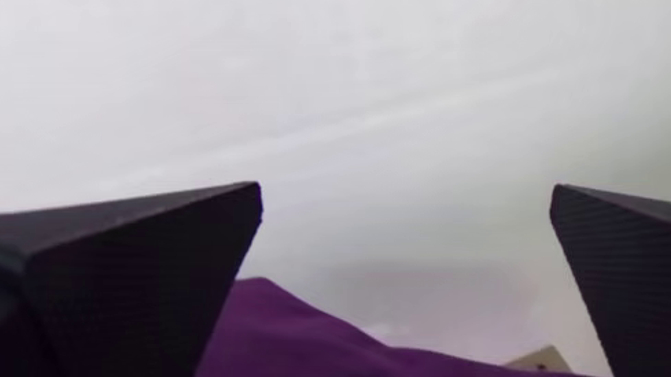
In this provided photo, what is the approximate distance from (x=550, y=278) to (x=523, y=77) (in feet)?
0.737

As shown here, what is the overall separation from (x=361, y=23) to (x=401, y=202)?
143 millimetres

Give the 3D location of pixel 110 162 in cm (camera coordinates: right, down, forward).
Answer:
(-16.6, -1.1, 32.0)

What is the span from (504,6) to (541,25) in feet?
0.120

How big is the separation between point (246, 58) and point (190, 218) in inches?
9.21

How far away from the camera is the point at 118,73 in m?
0.290

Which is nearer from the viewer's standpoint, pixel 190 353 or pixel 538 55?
pixel 190 353

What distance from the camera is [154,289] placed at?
2.90 inches

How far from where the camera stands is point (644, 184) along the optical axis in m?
0.408

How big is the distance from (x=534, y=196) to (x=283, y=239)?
215 mm

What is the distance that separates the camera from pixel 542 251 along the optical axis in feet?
1.380

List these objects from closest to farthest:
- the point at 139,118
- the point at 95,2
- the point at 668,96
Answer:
the point at 95,2 → the point at 139,118 → the point at 668,96

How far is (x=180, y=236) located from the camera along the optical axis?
80 millimetres

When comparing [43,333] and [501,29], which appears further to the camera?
[501,29]

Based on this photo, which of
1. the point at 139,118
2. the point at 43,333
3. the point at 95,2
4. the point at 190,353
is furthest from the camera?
the point at 139,118

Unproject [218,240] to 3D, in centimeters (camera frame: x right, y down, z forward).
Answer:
(-2.4, 1.1, 9.4)

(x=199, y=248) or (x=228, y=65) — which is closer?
(x=199, y=248)

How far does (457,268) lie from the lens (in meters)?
0.411

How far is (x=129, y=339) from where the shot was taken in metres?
0.068

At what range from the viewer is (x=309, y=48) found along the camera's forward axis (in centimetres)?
29.9

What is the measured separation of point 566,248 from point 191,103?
266 millimetres

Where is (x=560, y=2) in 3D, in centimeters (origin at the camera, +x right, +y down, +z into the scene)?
(16.8, -13.6, 30.3)

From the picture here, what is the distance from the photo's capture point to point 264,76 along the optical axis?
0.304 m
